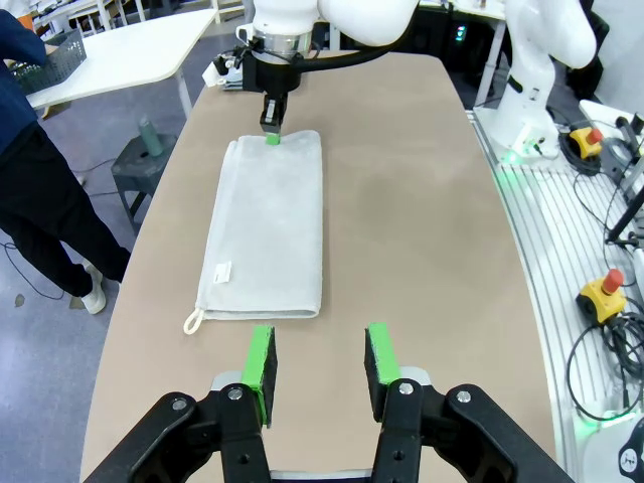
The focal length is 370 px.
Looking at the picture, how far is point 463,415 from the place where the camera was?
8.9cm

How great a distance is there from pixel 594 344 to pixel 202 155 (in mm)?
837

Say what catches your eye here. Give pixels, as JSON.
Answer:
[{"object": "dark mesh basket", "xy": [55, 55]}]

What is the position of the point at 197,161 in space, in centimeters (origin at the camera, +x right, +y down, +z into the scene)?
(-22.7, -15.8, 63.3)

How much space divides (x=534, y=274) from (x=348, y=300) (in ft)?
1.407

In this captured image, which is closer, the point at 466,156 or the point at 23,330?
the point at 466,156

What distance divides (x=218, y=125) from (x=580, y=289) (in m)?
0.819

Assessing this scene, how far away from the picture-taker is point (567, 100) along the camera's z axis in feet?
7.161

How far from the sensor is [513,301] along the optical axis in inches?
18.17

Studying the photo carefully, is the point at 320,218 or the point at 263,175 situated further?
the point at 263,175

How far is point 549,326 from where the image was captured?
582 mm

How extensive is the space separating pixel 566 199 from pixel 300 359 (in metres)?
0.760

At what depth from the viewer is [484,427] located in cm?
8.3

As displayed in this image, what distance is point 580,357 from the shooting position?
21.27 inches

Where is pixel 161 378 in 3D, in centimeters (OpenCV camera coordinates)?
(-20.1, 16.5, 41.0)

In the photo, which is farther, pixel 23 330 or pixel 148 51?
pixel 23 330

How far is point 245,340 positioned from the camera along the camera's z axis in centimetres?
44.0

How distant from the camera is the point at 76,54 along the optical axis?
1030 millimetres
